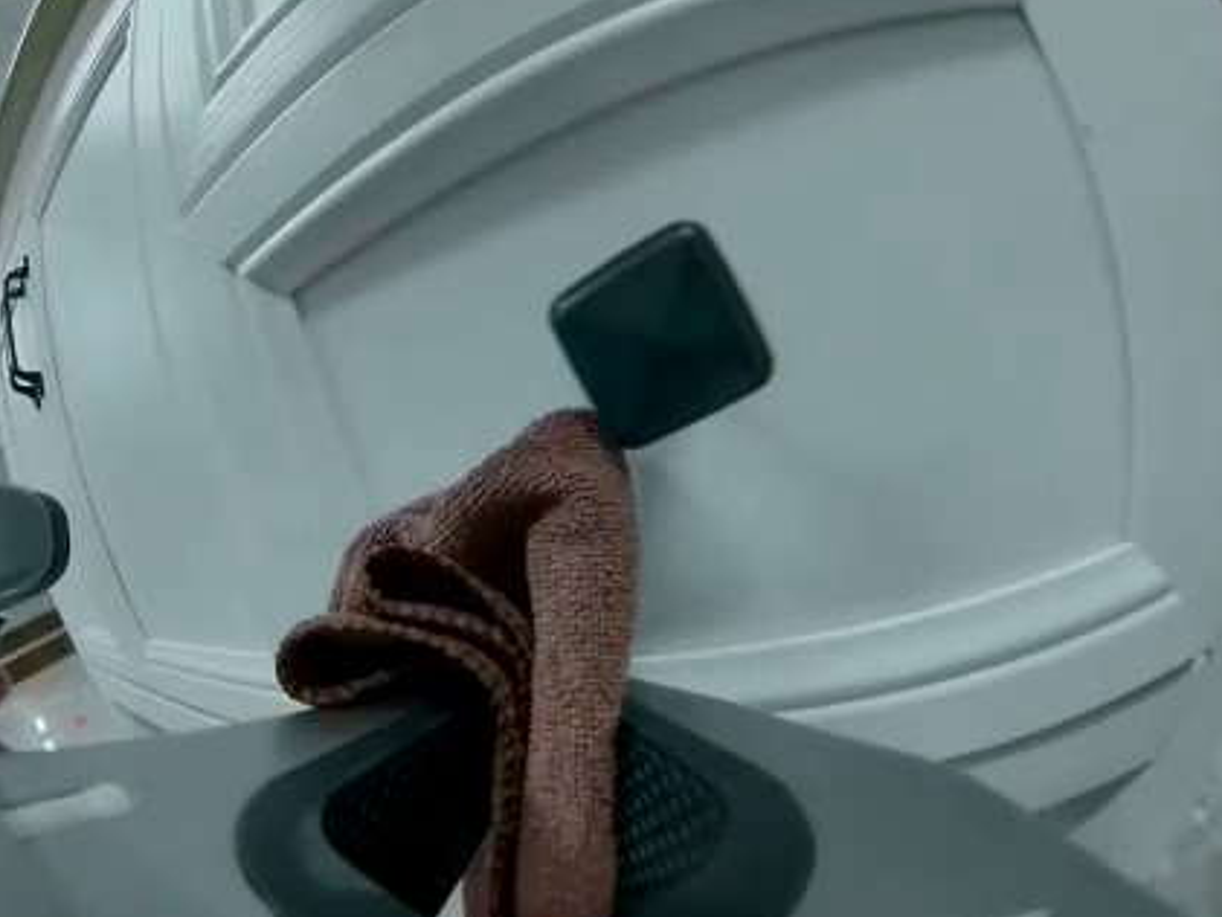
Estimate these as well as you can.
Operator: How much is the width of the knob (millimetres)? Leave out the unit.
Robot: 31
